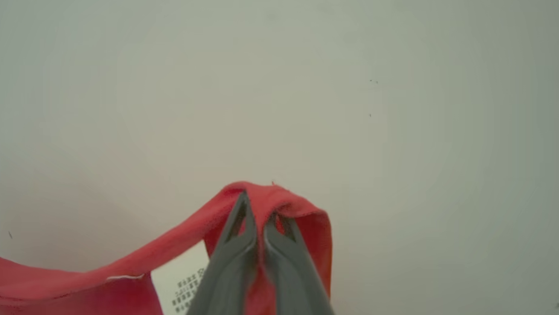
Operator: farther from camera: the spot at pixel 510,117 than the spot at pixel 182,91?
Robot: no
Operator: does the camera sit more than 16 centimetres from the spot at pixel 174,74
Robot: yes
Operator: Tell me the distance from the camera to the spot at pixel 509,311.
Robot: ~28.4 centimetres
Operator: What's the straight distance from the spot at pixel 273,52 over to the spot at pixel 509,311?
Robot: ~34.2 centimetres
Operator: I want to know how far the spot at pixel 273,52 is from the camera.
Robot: ~29.2 centimetres
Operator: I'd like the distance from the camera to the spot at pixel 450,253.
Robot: ~28.7 centimetres
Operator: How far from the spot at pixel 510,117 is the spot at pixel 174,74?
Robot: ~31.9 centimetres
